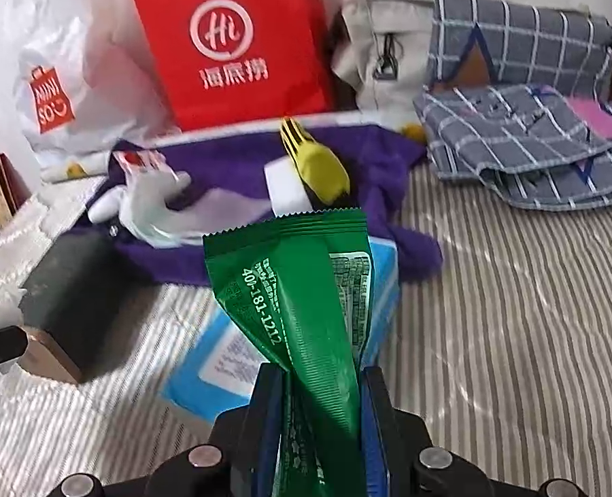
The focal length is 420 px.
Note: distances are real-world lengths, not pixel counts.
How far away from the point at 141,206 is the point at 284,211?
150 mm

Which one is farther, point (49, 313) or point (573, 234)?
point (573, 234)

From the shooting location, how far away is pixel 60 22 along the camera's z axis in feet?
1.50

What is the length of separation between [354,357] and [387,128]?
0.39 meters

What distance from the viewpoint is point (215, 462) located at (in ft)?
0.24

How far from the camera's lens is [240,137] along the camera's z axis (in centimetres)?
50.0

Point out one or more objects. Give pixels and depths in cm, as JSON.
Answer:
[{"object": "bed", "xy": [551, 353], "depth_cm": 25.3}, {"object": "green foil packet", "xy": [306, 298], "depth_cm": 11.8}]

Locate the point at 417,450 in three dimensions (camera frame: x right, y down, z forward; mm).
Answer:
(23, 42, 78)

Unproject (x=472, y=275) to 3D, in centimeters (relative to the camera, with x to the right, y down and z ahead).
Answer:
(13.5, 2.1, 32.0)

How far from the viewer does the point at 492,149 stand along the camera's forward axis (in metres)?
0.35

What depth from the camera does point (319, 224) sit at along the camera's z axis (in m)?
0.13

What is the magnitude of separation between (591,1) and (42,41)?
83.3 cm

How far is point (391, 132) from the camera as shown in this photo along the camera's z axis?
455mm

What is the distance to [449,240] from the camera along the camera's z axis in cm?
35.9

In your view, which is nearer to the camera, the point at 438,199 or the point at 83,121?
the point at 438,199

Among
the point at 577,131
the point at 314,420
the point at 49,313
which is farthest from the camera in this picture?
the point at 577,131

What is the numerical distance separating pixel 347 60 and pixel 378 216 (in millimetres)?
292

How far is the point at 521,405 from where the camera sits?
0.23 metres
